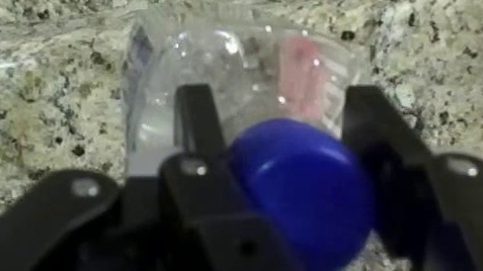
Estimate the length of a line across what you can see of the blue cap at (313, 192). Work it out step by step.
Physical span ~ 3.2 cm
Endpoints: (261, 123), (358, 252)
Apparent span = sqrt((358 - 261)**2 + (252 - 123)**2) = 161 px
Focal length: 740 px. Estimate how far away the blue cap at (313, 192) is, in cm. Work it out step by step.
Depth = focal length * physical span / apparent span = 740 * 3.2 / 161 = 14.7 cm
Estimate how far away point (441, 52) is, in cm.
39.8
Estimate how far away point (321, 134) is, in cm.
15.1
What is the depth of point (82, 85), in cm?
38.6
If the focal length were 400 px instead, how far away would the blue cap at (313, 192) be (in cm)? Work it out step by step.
Depth = focal length * physical span / apparent span = 400 * 3.2 / 161 = 8.0 cm
